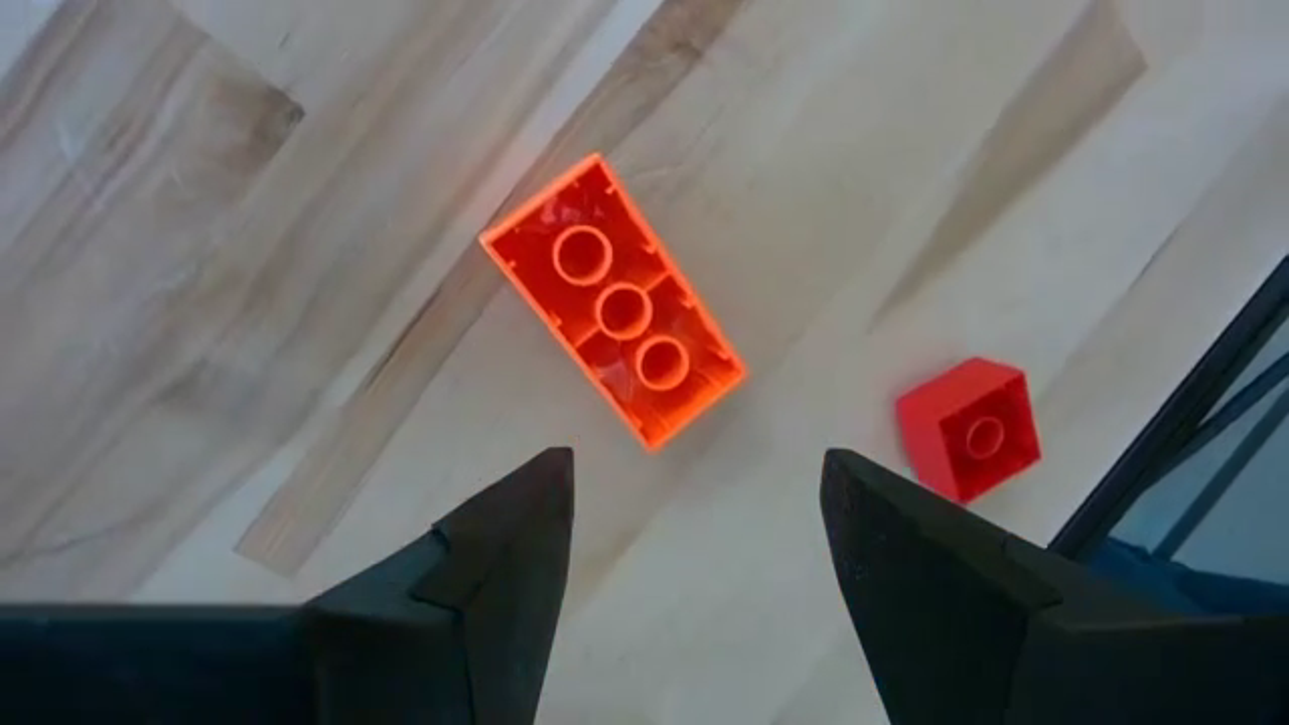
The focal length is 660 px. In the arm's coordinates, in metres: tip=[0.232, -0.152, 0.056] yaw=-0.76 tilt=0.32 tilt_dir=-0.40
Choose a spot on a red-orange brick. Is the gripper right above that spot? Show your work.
Red-orange brick: at (615, 301)
Going straight down, the gripper lands at: (628, 400)
Error right in the image ≈ -0.002 m
Error up in the image ≈ 0.024 m
Image right, in the arm's axes = (cos(yaw), sin(yaw)) = (cos(-0.76), sin(-0.76)) = (0.725, -0.689)
Image up, in the arm's axes = (-sin(yaw), cos(yaw)) = (0.689, 0.725)
Move = error right · image right + error up · image up = -0.002 · (0.725, -0.689) + 0.024 · (0.689, 0.725) = (0.015, 0.019) m
Target = tip + move = (0.232, -0.152) + (0.015, 0.019) = (0.247, -0.133) m
Length of the move = √(0.015² + 0.019²) = 0.024 m
Lined up (within 0.02 m)? 0.024 ≥ 0.02, so no
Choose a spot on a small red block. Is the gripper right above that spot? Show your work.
Small red block: at (971, 427)
Going straight down, the gripper lands at: (628, 400)
Error right in the image ≈ 0.101 m
Error up in the image ≈ -0.017 m
Image right, in the arm's axes = (cos(yaw), sin(yaw)) = (cos(-0.76), sin(-0.76)) = (0.725, -0.689)
Image up, in the arm's axes = (-sin(yaw), cos(yaw)) = (0.689, 0.725)
Move = error right · image right + error up · image up = 0.101 · (0.725, -0.689) + (-0.017) · (0.689, 0.725) = (0.062, -0.082) m
Target = tip + move = (0.232, -0.152) + (0.062, -0.082) = (0.294, -0.234) m
Length of the move = √(0.062² + (-0.082)²) = 0.103 m
Lined up (within 0.02 m)? 0.103 ≥ 0.02, so no
